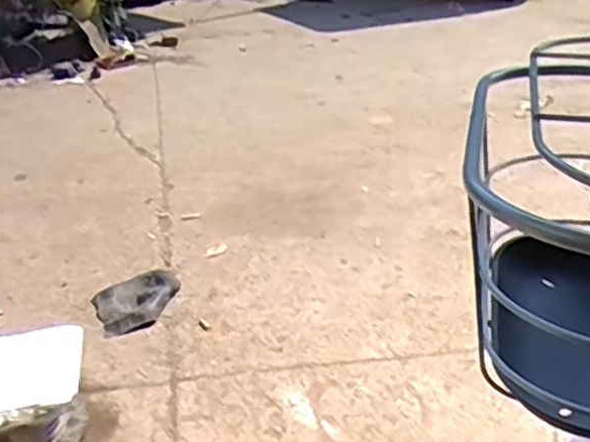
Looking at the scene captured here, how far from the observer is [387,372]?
1.12 m

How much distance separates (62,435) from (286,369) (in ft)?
1.16

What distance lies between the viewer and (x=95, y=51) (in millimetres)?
2501

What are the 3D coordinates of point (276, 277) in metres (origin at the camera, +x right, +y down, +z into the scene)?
(-0.037, 0.110, 1.380)

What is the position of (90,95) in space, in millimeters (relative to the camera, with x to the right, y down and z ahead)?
(-679, -417, 2323)

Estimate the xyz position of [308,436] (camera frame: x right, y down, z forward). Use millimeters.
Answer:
(19, 306, 1002)

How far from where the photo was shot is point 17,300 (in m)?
1.36

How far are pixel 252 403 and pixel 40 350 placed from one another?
1.062 feet

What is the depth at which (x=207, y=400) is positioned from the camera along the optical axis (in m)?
1.09

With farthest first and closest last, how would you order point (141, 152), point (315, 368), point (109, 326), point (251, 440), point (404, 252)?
point (141, 152)
point (404, 252)
point (109, 326)
point (315, 368)
point (251, 440)

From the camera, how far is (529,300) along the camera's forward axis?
0.48 m

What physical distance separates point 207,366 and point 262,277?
281 millimetres

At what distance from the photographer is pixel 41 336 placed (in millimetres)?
981

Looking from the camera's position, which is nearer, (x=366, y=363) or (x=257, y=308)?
(x=366, y=363)

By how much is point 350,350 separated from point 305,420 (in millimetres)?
186

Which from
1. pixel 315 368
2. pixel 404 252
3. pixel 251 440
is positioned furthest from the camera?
pixel 404 252

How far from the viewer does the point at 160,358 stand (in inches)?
46.33

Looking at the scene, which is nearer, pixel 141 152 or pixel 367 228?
pixel 367 228

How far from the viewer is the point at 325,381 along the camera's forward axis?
1105 millimetres

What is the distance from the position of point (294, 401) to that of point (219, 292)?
32.7 centimetres

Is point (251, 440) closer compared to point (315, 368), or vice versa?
point (251, 440)

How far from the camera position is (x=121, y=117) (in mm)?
2160

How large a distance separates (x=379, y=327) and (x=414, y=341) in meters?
0.07
